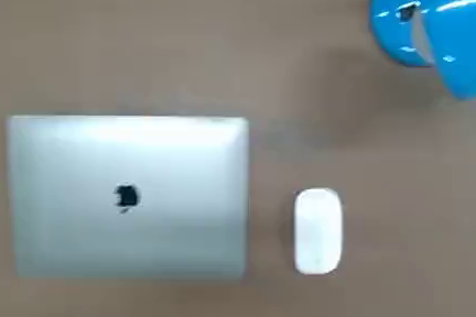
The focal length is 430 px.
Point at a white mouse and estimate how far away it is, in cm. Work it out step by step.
Position in the image: (318, 206)
Opposite edges: (318, 188), (318, 273)
Size in pixels = 273 - 188 = 85 px
True size ≈ 11.0 cm
Depth = focal length × true size / size in pixels = 430 × 11.0 / 85 = 55.6 cm
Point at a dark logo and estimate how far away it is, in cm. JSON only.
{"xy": [128, 195], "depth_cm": 54.7}
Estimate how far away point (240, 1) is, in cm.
52.8
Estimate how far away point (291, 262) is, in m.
0.565
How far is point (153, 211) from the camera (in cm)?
54.9
